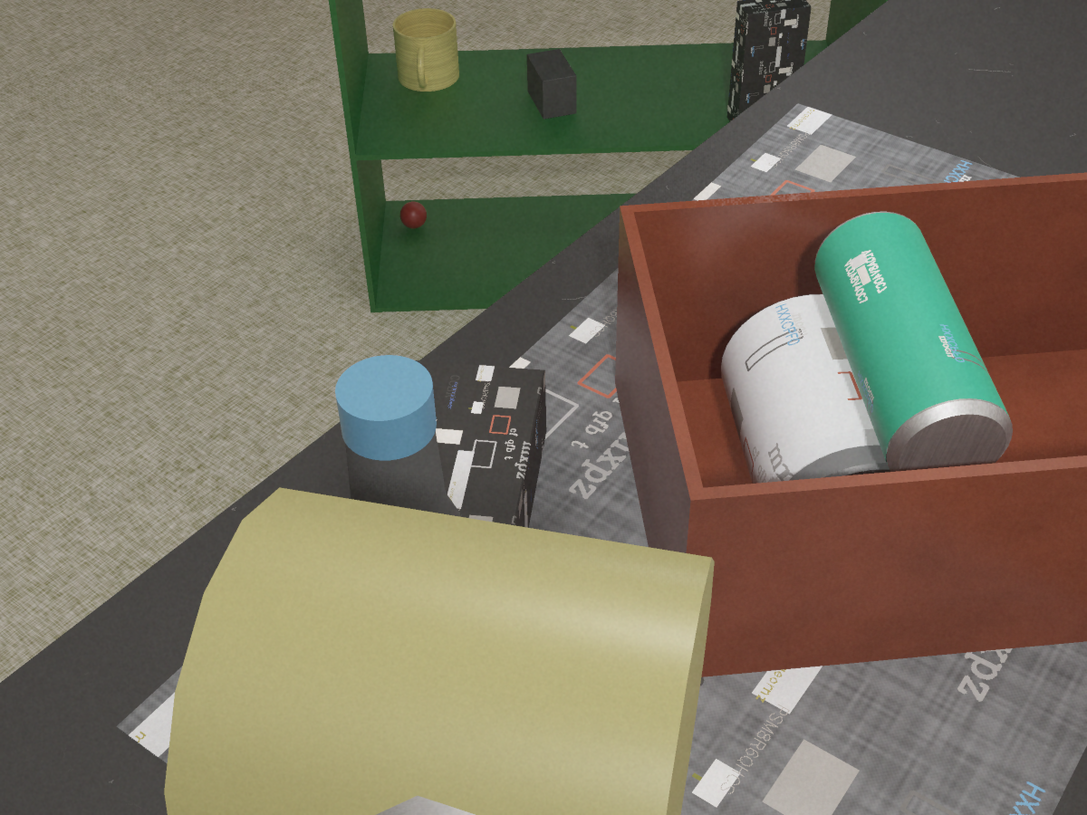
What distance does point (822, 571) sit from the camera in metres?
0.57

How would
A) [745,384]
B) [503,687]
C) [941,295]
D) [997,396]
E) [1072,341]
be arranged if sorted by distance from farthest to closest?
1. [1072,341]
2. [745,384]
3. [941,295]
4. [997,396]
5. [503,687]

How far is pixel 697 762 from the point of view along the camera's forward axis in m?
0.58

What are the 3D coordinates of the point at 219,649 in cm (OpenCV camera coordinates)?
(-5.8, 4.3, 24.2)

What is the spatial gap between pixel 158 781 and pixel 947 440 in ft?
1.19

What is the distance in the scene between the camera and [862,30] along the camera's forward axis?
1047 millimetres

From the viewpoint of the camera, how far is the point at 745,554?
1.830ft

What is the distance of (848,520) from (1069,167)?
18.59 inches

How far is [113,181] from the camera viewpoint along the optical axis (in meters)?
2.30

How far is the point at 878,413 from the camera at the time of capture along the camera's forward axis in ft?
1.89

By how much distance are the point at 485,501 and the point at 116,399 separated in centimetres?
139.6

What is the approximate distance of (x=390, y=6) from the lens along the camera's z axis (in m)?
2.74

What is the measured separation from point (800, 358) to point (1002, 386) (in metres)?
0.17

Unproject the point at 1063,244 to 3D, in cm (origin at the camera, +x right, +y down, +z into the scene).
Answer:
(27.4, -8.6, 71.3)

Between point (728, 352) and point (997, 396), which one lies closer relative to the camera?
point (997, 396)

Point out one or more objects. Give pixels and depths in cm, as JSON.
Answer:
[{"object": "can", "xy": [909, 347], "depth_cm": 57.4}]

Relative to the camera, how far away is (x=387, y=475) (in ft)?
1.39

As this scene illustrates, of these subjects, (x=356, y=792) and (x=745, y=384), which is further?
(x=745, y=384)
